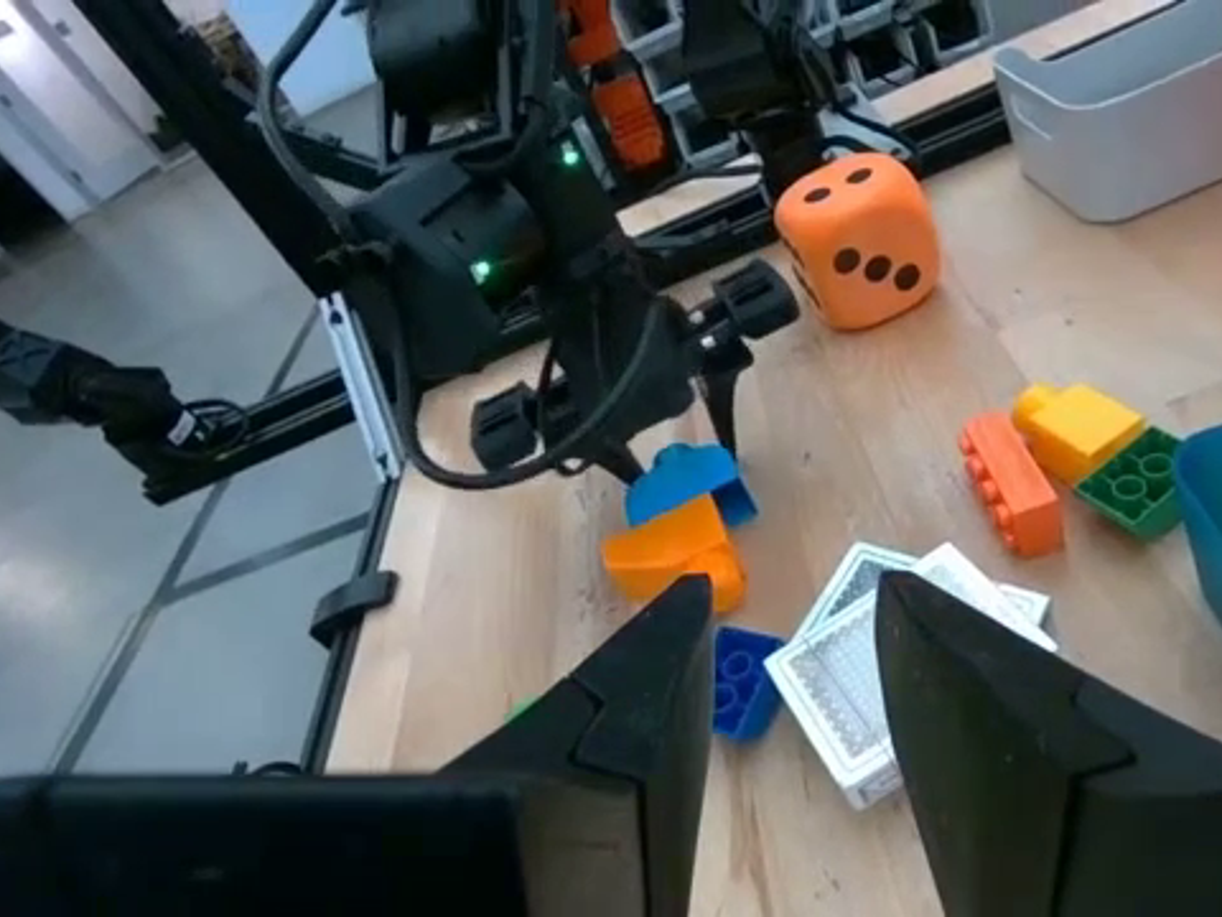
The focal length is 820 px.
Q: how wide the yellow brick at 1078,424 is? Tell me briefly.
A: About 3.9 centimeters across.
